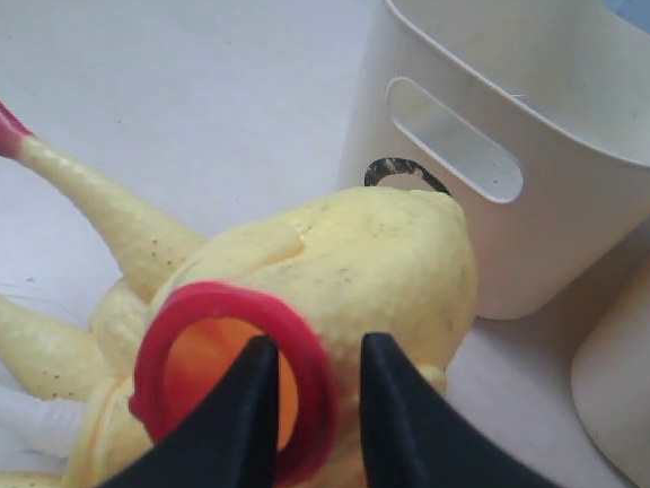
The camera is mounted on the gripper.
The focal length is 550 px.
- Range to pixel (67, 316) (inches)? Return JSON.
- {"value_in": 11.2}
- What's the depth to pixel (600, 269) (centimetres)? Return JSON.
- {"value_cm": 37.7}
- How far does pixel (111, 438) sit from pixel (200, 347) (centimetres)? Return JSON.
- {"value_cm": 7.5}
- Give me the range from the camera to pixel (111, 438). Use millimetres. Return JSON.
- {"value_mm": 177}
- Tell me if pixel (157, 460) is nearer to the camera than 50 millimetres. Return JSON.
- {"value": false}
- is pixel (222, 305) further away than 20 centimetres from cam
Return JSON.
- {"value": false}
